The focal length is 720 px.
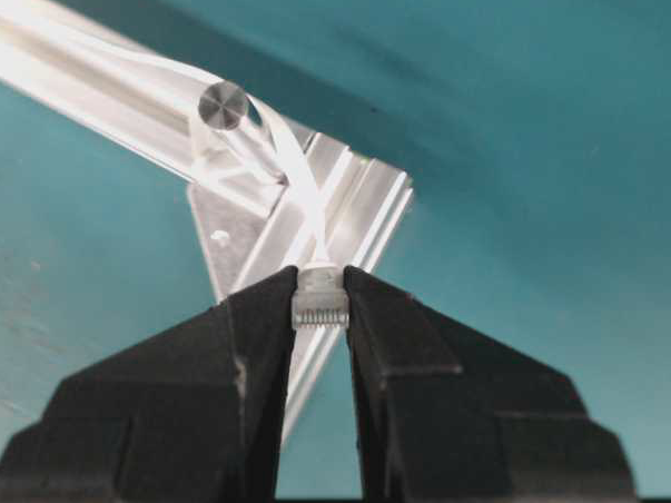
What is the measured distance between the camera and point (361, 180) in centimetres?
20.9

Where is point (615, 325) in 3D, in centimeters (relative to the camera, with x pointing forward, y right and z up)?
(21.6, 8.4, -2.2)

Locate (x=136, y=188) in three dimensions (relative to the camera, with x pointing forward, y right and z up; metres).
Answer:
(0.251, -0.069, 0.022)

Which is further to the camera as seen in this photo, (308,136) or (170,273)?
(170,273)

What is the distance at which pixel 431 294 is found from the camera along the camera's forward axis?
0.227m

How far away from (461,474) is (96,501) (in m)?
0.035

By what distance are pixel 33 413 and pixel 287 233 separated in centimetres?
11.5

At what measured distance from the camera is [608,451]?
0.073 meters

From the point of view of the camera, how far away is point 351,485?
0.223 metres

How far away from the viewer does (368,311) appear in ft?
0.381

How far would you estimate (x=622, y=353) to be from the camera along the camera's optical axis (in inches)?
8.45

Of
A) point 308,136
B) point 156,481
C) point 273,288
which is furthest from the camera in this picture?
point 308,136

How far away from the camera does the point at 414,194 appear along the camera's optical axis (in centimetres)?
23.2

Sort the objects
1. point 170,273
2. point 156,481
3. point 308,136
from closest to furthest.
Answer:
point 156,481 < point 308,136 < point 170,273

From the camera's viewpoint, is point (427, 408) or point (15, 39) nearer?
point (427, 408)

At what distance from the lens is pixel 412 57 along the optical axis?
0.238m

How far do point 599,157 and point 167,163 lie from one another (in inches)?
5.22

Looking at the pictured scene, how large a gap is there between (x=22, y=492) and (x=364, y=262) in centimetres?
15.0

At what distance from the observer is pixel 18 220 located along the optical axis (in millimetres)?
257

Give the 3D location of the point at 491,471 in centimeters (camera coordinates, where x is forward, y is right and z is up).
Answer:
(7.1, 1.5, -2.2)

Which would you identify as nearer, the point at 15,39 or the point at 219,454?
the point at 219,454

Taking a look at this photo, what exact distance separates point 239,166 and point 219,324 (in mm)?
115

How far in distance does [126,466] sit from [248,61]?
0.198 metres
